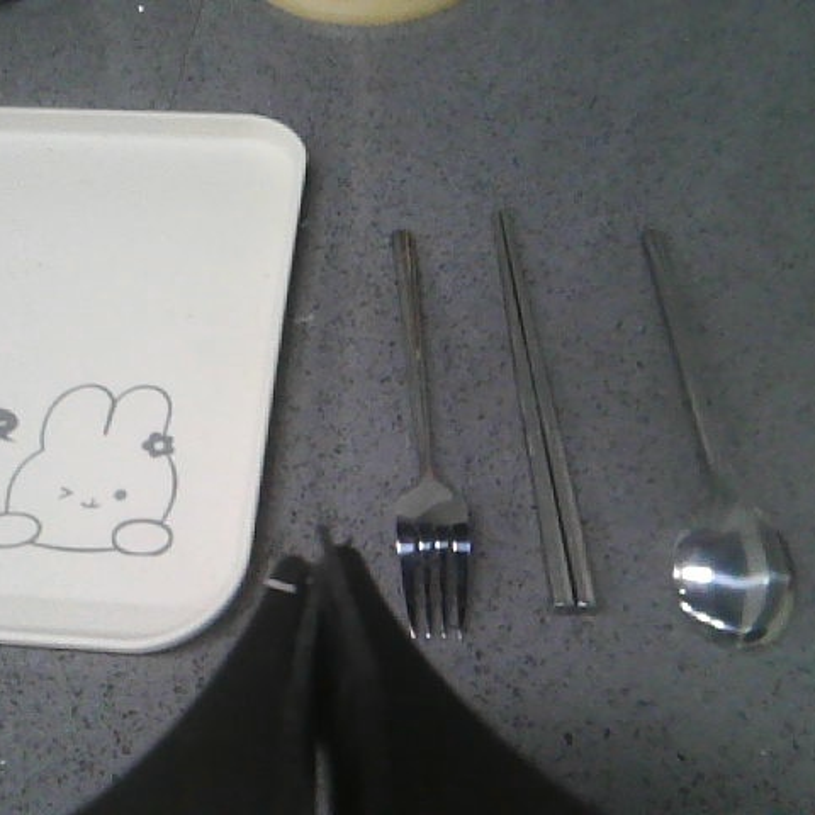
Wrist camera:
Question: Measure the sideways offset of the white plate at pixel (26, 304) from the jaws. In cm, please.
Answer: Left: 12.3 centimeters

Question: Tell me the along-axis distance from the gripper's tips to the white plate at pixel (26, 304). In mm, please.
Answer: 245 millimeters

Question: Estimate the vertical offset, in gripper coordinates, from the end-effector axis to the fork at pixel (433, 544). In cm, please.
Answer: Down: 7.6 centimeters

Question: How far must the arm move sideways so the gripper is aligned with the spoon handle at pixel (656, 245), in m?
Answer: Right: 0.145 meters

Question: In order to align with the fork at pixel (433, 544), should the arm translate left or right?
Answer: Right

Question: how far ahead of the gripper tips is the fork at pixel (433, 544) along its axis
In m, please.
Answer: 0.146 meters

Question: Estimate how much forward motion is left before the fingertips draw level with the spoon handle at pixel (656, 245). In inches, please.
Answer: 10.3 inches

